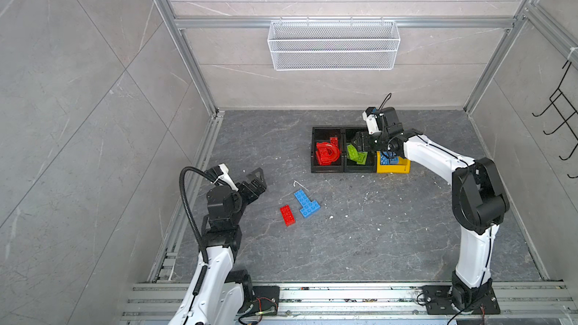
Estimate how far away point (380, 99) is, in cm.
123.1
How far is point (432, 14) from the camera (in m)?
0.933
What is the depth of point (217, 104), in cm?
124.5
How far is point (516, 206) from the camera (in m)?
0.988
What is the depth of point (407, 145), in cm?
68.9
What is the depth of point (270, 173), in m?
1.021
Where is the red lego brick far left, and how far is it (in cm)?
(288, 216), 89.4 cm
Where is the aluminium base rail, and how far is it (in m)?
(315, 304), 0.748 m
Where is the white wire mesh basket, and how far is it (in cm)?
(364, 47), 90.3 cm
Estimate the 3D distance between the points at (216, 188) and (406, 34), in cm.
82.2
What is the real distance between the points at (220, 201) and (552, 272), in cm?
99.5
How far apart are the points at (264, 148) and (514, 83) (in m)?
0.983
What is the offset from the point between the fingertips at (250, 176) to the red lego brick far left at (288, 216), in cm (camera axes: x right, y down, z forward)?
11.4, 14.2, 4.7
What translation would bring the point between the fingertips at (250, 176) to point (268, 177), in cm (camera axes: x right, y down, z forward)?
2.0, 3.1, 16.4
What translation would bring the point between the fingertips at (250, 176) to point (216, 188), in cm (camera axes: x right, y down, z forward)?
-2.5, -0.1, -19.2
